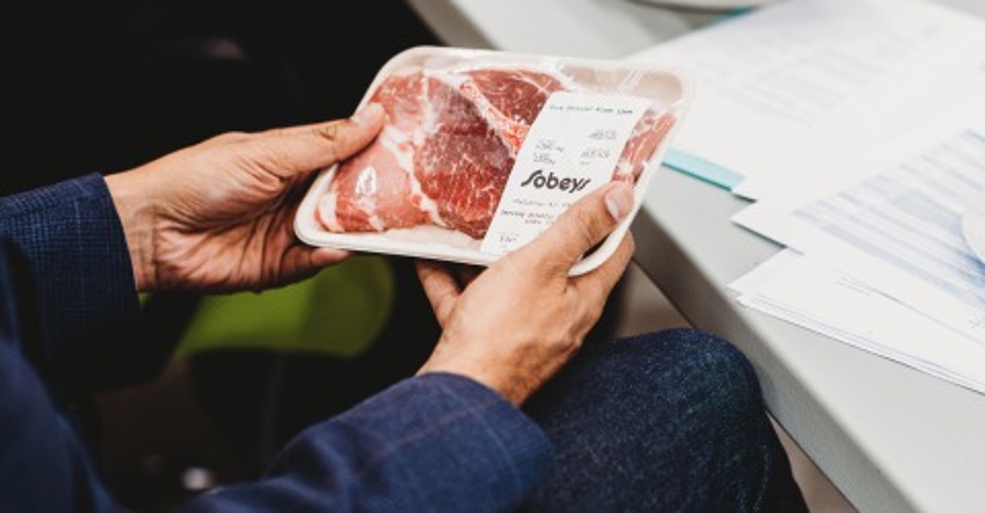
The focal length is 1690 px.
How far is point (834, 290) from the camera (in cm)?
85.9
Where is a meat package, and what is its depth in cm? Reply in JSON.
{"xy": [493, 150], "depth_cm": 92.1}
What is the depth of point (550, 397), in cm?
88.2
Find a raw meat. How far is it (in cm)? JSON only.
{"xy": [454, 150], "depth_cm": 93.6}
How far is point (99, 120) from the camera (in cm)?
110.8
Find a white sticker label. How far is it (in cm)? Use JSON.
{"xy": [561, 163], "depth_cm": 89.7}
